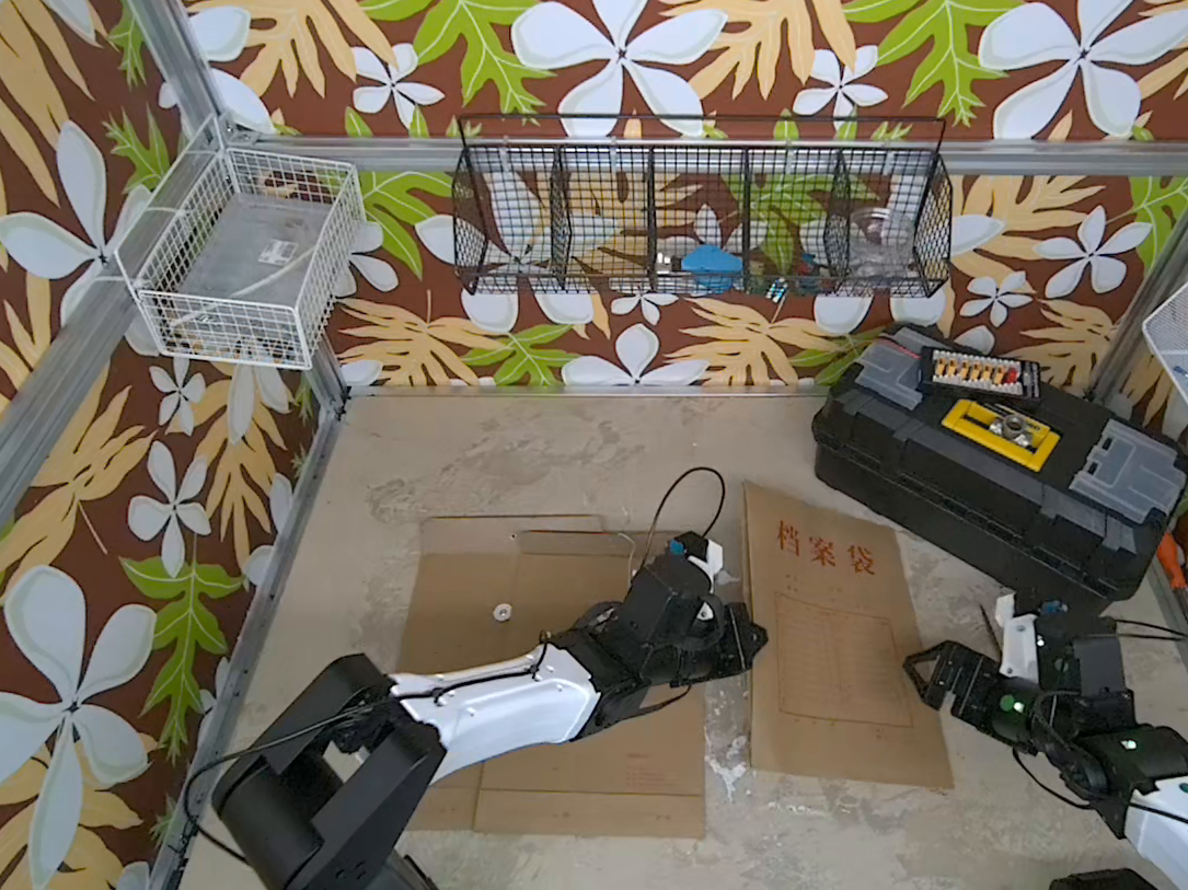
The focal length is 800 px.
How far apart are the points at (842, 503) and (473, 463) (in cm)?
52.2
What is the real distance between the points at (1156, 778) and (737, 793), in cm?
41.8
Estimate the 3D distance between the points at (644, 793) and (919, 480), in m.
0.483
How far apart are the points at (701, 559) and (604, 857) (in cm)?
32.0
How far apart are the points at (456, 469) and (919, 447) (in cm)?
63.3
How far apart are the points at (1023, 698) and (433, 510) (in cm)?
75.8
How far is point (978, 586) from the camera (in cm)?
102.0
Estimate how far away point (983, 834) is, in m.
0.833
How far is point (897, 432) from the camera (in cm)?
95.1
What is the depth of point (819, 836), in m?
0.833
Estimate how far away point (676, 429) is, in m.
1.213
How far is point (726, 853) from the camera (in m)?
0.822
